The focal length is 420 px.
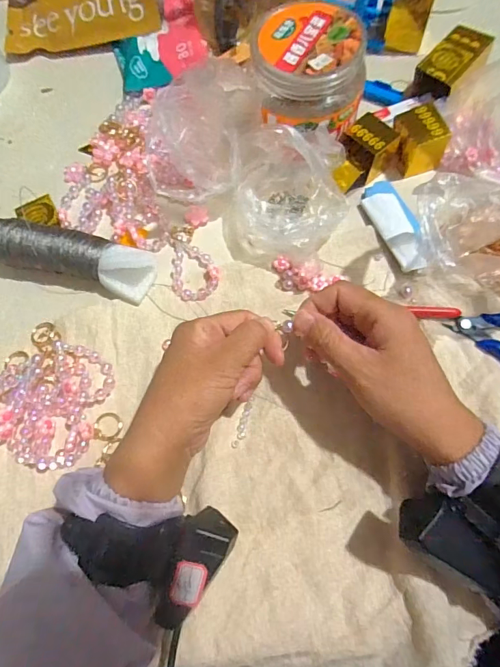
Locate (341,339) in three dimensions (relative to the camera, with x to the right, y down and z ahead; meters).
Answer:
(0.062, 0.004, 0.281)

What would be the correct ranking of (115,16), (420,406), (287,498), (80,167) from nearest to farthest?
(420,406)
(287,498)
(80,167)
(115,16)

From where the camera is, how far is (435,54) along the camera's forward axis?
1.399 feet

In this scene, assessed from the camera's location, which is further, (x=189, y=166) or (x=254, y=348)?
(x=189, y=166)

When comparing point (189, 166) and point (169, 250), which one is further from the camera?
point (169, 250)

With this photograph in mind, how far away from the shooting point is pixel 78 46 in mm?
502

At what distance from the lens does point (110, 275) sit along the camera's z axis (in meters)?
0.372

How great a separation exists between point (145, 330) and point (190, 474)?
13.3 centimetres

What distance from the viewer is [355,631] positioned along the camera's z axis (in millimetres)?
290

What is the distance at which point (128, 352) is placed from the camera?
371 millimetres

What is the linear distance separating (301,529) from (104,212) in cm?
35.1

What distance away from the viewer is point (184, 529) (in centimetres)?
26.9

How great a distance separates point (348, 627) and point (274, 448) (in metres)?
0.131

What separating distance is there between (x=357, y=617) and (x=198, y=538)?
0.129m

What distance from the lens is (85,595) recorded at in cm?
24.1

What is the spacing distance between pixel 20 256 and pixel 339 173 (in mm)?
322

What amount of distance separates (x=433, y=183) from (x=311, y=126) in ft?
0.445

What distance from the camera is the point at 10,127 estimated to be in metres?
0.478

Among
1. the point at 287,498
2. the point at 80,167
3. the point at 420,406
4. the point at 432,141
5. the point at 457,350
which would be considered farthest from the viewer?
the point at 80,167

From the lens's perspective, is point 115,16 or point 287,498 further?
point 115,16

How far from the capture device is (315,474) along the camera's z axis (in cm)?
32.7

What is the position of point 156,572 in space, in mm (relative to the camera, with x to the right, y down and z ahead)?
(-58, 149, 260)

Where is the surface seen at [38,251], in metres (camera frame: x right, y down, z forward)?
(-0.188, -0.073, 0.371)
